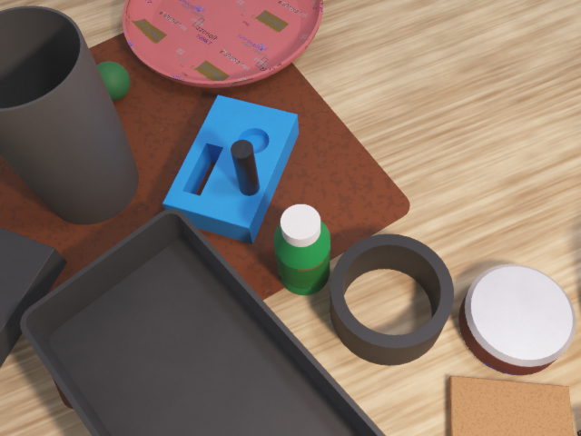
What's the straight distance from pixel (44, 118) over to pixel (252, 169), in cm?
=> Around 17 centimetres
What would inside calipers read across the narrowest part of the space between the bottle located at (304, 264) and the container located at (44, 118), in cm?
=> Around 15 centimetres
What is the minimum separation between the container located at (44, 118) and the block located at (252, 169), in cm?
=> Around 4 centimetres
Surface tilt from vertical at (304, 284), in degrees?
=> Around 0 degrees
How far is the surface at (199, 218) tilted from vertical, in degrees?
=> Around 1 degree
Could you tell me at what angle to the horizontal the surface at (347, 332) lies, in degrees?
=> Around 89 degrees
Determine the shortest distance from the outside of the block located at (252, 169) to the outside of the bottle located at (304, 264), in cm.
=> Around 3 centimetres
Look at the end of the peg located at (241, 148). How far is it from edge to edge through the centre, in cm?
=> Around 2 centimetres
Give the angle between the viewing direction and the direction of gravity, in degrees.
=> Around 29 degrees
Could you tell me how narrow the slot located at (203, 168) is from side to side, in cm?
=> Around 2 centimetres
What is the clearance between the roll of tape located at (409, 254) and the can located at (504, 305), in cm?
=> Around 1 centimetre
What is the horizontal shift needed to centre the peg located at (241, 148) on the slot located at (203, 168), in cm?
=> Around 5 centimetres
